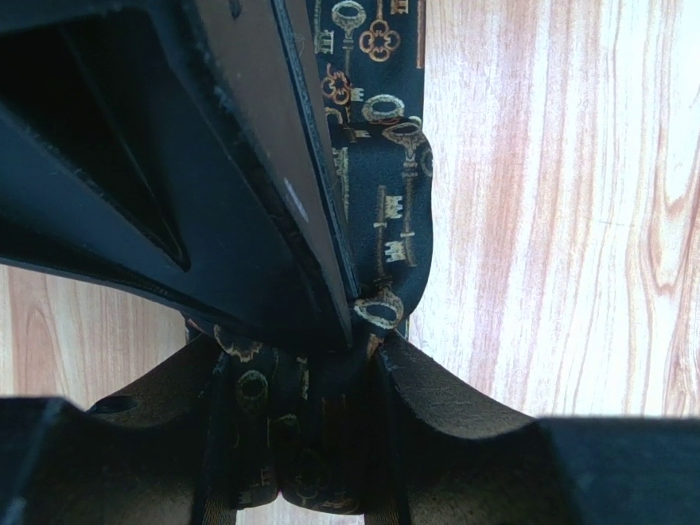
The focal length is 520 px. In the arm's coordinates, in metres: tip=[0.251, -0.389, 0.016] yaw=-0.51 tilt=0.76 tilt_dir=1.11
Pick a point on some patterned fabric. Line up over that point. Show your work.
Patterned fabric: pixel (298, 442)
Spot straight below the gripper: (305, 309)
Offset right in the image ≈ 0.000 m
Offset up in the image ≈ -0.019 m
Image right, in the arm's axes = (cos(yaw), sin(yaw)) = (cos(-0.51), sin(-0.51)) = (0.873, -0.488)
Image up, in the arm's axes = (-sin(yaw), cos(yaw)) = (0.488, 0.873)
Move = offset right · image right + offset up · image up = 0.000 · (0.873, -0.488) + (-0.019) · (0.488, 0.873) = (-0.009, -0.017) m
Target = tip + move = (0.251, -0.389) + (-0.009, -0.017) = (0.242, -0.406) m
Distance to move = √((-0.009)² + (-0.017)²) = 0.019 m
Lined up before moving (within 0.02 m)? 0.019 < 0.02, so yes
